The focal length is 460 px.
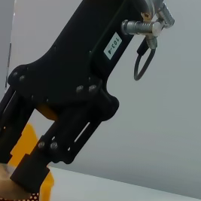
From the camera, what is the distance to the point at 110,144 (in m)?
0.85

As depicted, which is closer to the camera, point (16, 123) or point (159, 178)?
point (16, 123)

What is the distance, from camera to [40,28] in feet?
2.82

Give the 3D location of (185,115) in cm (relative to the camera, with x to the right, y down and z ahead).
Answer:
(15.4, 2.7, 82.9)

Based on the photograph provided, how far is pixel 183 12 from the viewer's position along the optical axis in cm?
81.8

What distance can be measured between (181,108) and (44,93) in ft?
1.82

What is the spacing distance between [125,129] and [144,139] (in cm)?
4.0

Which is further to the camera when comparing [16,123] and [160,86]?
[160,86]

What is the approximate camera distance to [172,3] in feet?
2.69

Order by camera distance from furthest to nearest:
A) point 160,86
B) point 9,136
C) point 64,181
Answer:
point 160,86 → point 64,181 → point 9,136

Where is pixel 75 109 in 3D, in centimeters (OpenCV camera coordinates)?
(-1.6, 0.6, 29.9)

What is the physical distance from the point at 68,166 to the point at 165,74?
0.819 ft

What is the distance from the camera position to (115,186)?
740 millimetres

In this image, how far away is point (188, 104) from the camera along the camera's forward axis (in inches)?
32.55

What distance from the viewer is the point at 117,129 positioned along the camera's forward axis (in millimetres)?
849

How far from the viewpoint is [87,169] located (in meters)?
0.86

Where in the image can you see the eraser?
(8,180)

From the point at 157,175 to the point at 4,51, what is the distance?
0.36 metres
